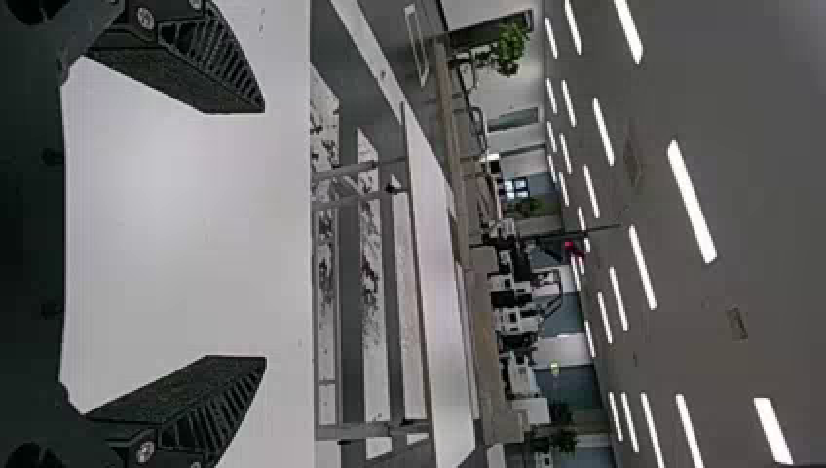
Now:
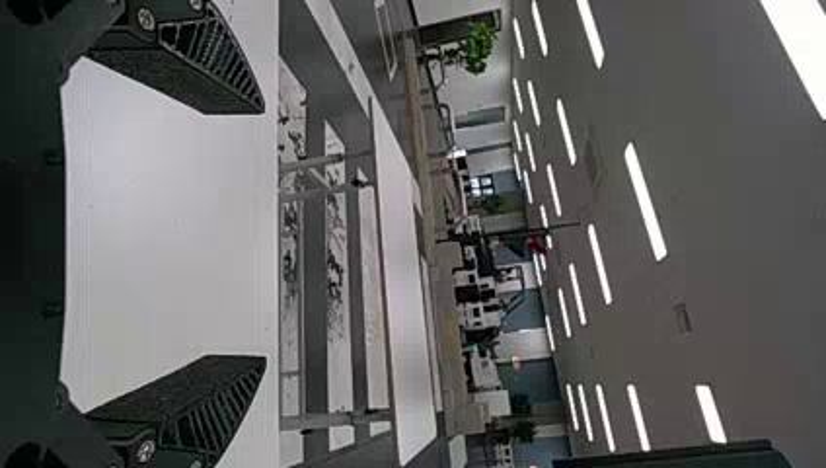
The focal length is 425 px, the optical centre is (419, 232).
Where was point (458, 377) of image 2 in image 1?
[496, 384]
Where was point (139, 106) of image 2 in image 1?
[169, 118]
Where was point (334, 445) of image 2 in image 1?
[371, 454]
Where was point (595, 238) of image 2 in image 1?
[636, 241]
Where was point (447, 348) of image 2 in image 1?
[483, 354]
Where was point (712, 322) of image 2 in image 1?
[770, 330]
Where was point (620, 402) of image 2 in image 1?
[668, 412]
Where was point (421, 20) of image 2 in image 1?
[452, 24]
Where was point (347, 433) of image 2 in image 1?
[385, 443]
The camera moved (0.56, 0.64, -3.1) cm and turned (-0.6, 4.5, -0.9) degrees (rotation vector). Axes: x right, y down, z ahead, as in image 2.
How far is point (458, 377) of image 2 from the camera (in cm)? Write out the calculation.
In image 1: (496, 384)
Lens distortion: small
Without the rotation = (496, 384) rotated by (0.6, -4.5, 0.9) degrees = (459, 378)
Shift in x = 459 − 458 = 1 px, too small to triangulate
Depth by eye ≈ 748.9 cm
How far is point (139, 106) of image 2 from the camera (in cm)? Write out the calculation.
In image 1: (169, 118)
Lens distortion: small
Without the rotation = (169, 118) rotated by (0.6, -4.5, 0.9) degrees = (123, 103)
Shift in x = 123 − 139 = -16 px
Pixels from centre = 123 − 419 = -296 px
Depth = (focal length × move right − pixels from centre × move ahead) / shift = (425 × 0.56 − (-296) × (-3.1)) / (-16) = (238 − 917.6) / (-16) = -679.6 / (-16) = 42.5 cm
